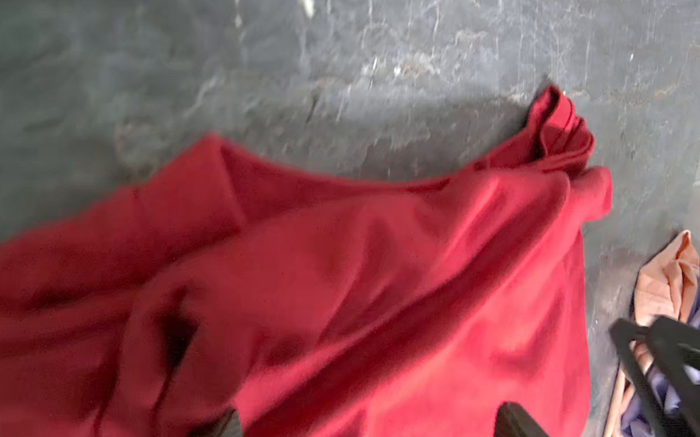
[request] Along the viewing direction, how far away is point (119, 136) (cm)?
[reply] 8.0 centimeters.
[request] Is point (638, 416) nearer to the camera than point (347, 297), or the other way round?
[reply] Point (347, 297).
[request] Tell me how much more distant point (629, 198) is than point (268, 386). (Unit: cm)
[reply] 22.3 centimeters.
[request] What's the range from the camera to point (77, 198) (cm)?
[reply] 7.8 centimeters.
[request] Next, the distance between point (629, 198) and point (77, 198). (Unit: cm)
[reply] 38.0 centimeters.
